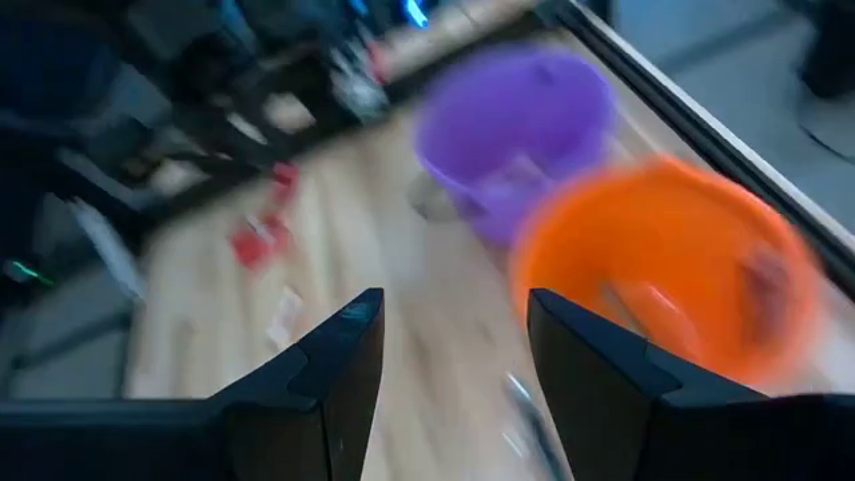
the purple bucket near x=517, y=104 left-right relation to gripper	right
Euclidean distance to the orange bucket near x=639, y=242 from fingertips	29 centimeters
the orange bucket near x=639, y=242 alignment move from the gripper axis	right 16 centimeters, down 7 centimeters
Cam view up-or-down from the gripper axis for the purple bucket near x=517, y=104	up
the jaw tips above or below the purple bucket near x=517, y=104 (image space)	below
